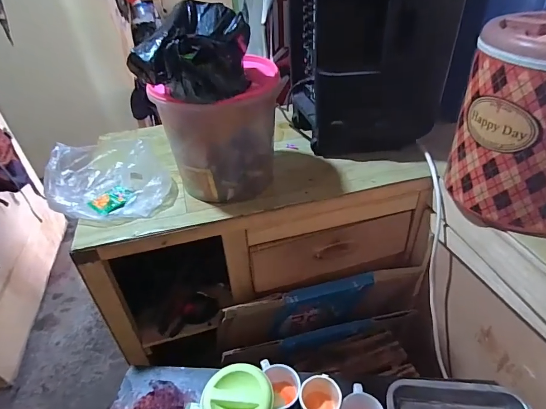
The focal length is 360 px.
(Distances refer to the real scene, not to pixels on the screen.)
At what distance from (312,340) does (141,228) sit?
0.551 meters

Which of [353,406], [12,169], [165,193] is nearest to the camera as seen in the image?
[353,406]

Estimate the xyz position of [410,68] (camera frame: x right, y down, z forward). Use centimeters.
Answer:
(29.9, -29.4, 77.9)

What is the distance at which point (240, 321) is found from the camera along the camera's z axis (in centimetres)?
80.1

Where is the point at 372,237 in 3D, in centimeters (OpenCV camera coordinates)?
(24.9, 8.4, 89.6)

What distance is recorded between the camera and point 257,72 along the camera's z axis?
748 millimetres

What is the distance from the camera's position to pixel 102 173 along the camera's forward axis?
88.9cm

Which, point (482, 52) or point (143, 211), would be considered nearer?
point (482, 52)

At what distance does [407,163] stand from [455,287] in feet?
1.041

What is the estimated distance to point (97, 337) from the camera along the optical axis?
5.893 ft

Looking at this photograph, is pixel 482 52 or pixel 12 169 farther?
pixel 12 169

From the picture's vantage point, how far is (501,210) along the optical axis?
650mm

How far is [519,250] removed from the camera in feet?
2.077

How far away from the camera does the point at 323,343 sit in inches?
38.49

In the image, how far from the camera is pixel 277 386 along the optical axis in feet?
2.455

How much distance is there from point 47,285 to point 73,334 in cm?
53.9

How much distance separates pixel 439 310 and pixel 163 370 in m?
0.694

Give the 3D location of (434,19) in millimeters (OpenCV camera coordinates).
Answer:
(324, -371, 722)

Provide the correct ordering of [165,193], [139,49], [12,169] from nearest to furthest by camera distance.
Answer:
[139,49] < [165,193] < [12,169]

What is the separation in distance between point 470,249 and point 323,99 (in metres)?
0.453

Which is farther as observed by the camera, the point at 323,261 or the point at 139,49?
the point at 323,261

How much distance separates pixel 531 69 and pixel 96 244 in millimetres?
812

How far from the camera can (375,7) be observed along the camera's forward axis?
2.322 feet
